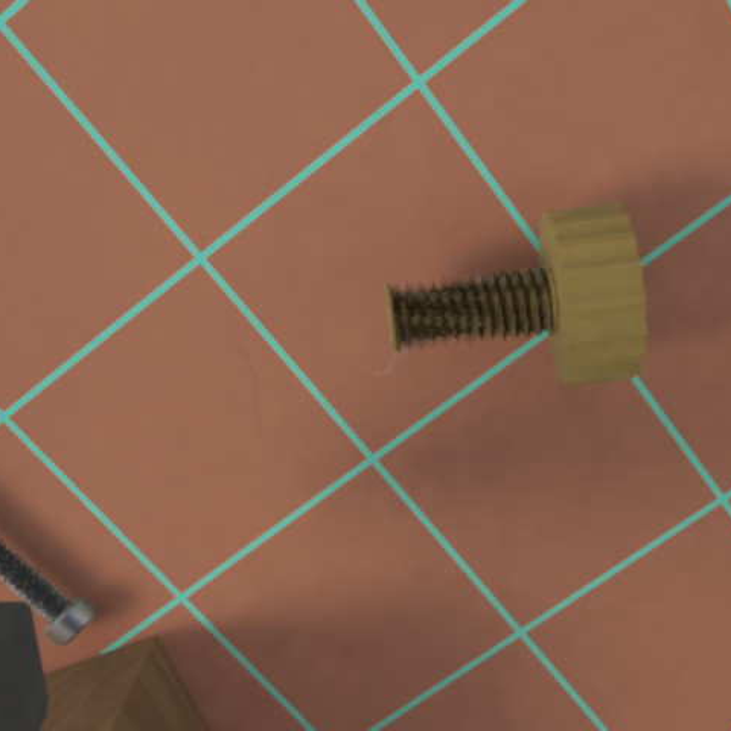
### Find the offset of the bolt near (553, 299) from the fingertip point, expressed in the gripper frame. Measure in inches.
0.7 inches to the right, then 1.5 inches up, then 0.7 inches forward

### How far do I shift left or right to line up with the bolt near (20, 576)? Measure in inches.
2.5 inches to the left

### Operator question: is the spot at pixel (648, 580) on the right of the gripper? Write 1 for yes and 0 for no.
1

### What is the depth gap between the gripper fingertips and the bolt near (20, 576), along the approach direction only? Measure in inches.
1.1 inches

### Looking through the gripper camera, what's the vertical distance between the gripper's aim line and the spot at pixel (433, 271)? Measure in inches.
1.5 inches up

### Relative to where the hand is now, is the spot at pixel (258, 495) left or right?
Left

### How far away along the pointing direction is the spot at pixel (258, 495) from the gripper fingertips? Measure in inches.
1.4 inches

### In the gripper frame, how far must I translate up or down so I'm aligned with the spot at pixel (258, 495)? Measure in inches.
0.1 inches up

